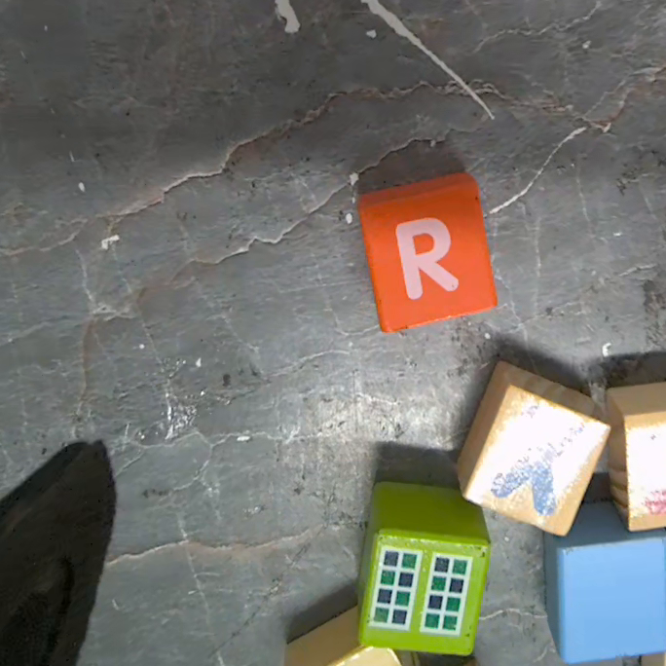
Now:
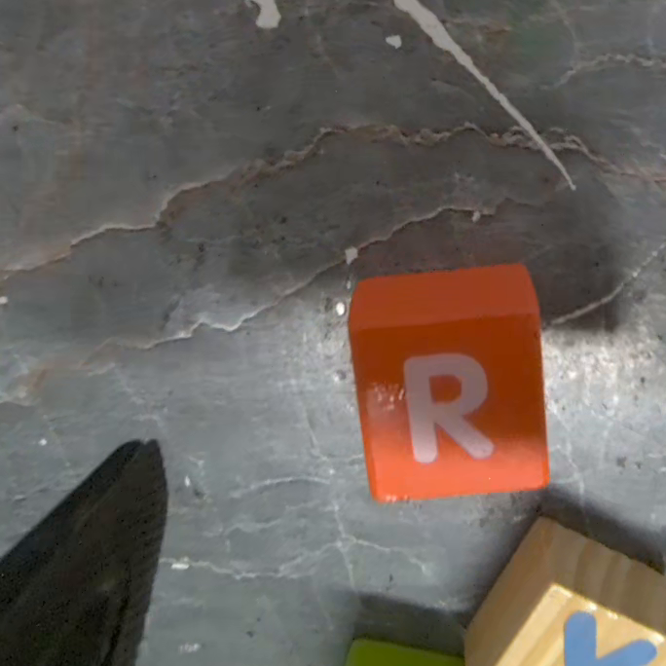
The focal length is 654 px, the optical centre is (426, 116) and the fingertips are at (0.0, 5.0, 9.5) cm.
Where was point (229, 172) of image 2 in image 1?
[270, 129]
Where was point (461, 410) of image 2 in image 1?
[435, 257]
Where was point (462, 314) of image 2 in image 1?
[430, 192]
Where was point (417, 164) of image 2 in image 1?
[392, 111]
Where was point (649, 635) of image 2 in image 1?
[581, 421]
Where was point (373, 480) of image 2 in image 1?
[381, 320]
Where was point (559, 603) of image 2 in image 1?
[517, 401]
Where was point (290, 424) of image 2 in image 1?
[319, 309]
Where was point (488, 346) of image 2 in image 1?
[448, 212]
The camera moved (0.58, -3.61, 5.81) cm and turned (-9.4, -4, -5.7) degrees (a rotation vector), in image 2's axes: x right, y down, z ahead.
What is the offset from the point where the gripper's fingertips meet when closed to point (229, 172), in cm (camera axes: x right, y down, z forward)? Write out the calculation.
Match in image 1: (270, 129)
Lens distortion: small
Without the rotation = (270, 129) rotated by (9.4, 4, 5.7) degrees = (321, 8)
Disparity in y = 8 - 172 = -164 px
Pixels from centre = 8 - 116 = -108 px
Depth = (focal length * move down - pixels from centre * move ahead) / disparity = (654 * (-3.61) - (-108) * 5.81) / (-164) = (-2360.94 - (-627.48)) / (-164) = -1733.46 / (-164) = 10.6 cm
Right of the camera = (x - centre x) * depth / focal length = (229 - 426) * 10.6 / 654 = -3.2 cm
Down from the camera = (y - centre y) * depth / focal length = (172 - 116) * 10.6 / 654 = 0.9 cm
From the fingertips = (right, down, depth) - fingertips = (-3.2, 0.9, 10.6) - (0.0, 5.0, 9.5) = (-3.2, -4.1, 1.1) cm
Between the fingers? no
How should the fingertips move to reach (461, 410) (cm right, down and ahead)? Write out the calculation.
Match in image 1: (435, 257)
Lens distortion: small
Without the rotation = (435, 257) rotated by (9.4, 4, 5.7) degrees = (472, 150)
Disparity in y = 150 - 410 = -260 px
Pixels from centre = 150 - 116 = 34 px
Depth = (focal length * move down - pixels from centre * move ahead) / disparity = (654 * (-3.61) - 34 * 5.81) / (-260) = (-2360.94 - 197.54) / (-260) = -2558.48 / (-260) = 9.8 cm
Right of the camera: about 0.5 cm
Down from the camera: about 4.2 cm
From the fingertips = (right, down, depth) - fingertips = (0.5, 4.2, 9.8) - (0.0, 5.0, 9.5) = (0.5, -0.8, 0.3) cm
Between the fingers? maybe
